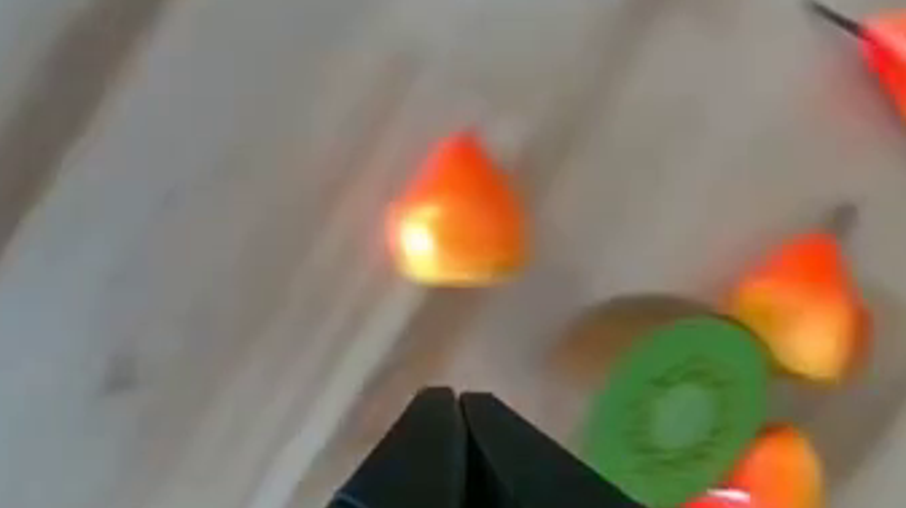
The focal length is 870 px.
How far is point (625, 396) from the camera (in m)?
0.181
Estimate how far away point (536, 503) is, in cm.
7.3
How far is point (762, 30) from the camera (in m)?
0.212
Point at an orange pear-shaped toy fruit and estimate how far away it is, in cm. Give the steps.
Location: (455, 219)
Edges: (390, 250), (511, 190)
Span in the image = sqrt((511 - 390)^2 + (250 - 190)^2) = 135 px
True span: about 2.9 cm
Distance = focal length * true span / span in the image = 870 * 2.9 / 135 = 18.7 cm
